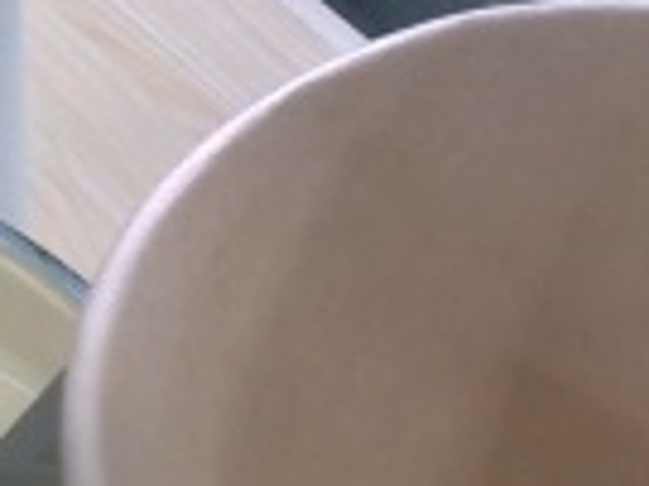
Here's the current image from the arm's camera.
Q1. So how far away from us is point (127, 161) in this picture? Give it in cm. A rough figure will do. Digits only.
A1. 44

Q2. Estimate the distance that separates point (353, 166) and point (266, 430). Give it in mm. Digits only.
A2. 25

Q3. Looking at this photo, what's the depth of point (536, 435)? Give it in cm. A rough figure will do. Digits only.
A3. 14

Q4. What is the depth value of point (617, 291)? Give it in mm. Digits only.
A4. 120

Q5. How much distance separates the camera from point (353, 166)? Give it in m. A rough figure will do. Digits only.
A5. 0.10

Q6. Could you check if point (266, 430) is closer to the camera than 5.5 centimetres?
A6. No

